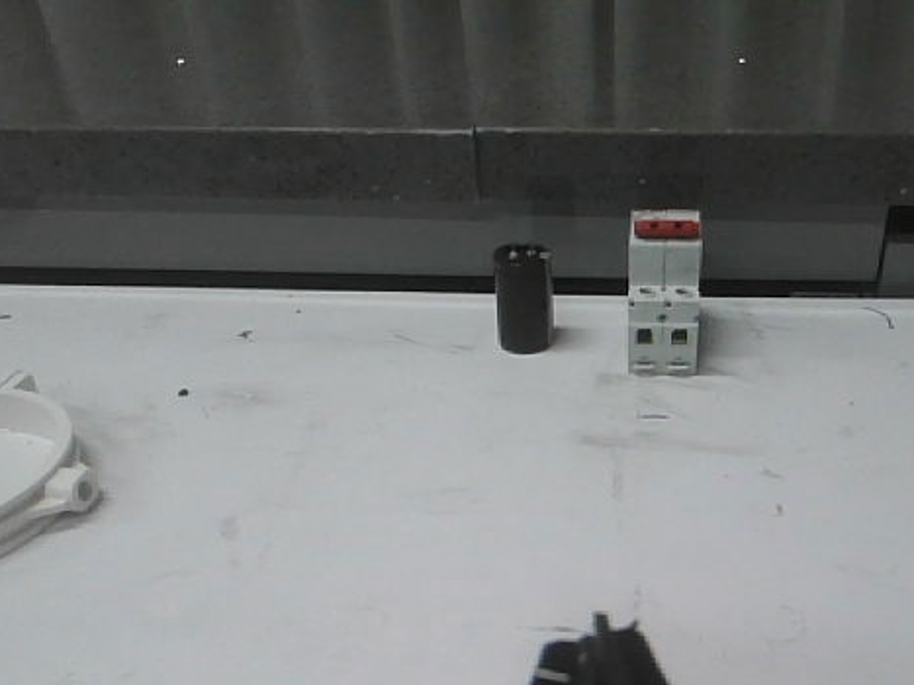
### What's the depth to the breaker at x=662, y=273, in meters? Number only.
0.474

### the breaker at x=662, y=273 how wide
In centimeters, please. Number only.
3.3

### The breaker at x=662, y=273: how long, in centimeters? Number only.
8.0

